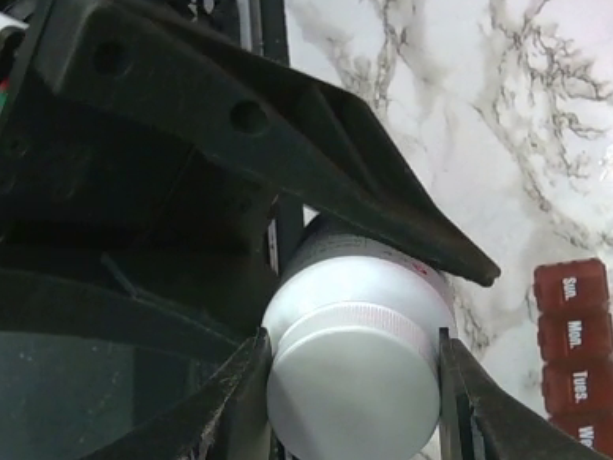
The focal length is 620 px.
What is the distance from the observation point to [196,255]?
0.684 ft

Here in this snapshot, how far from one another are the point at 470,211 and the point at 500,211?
0.067 ft

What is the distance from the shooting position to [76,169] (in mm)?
164

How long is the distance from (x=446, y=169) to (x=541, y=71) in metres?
0.093

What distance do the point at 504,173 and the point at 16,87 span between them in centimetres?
32.1

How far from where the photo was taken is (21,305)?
163 millimetres

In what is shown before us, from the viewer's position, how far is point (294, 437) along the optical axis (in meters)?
0.136

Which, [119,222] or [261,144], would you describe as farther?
[119,222]

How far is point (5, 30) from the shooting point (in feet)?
0.497

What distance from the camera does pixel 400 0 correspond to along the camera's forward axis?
503 mm

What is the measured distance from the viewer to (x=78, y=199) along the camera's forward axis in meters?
0.170

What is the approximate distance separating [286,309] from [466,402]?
5.9cm

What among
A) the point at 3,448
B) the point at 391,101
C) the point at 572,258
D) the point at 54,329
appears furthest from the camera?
the point at 3,448

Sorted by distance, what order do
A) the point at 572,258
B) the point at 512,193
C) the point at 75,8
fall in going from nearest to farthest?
the point at 75,8, the point at 572,258, the point at 512,193

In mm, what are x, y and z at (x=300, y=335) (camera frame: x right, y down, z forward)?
(-1, 22, 131)

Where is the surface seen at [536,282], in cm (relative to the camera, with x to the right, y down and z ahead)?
(13.2, 3.0, 34.2)

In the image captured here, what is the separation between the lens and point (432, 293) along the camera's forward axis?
148 millimetres

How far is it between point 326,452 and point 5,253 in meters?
0.093

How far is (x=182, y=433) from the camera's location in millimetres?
90

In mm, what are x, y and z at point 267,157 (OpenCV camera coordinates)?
(-9, -17, 151)

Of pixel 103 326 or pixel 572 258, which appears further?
pixel 572 258

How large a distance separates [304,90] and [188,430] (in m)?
0.104

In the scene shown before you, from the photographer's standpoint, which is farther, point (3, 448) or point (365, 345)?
point (3, 448)
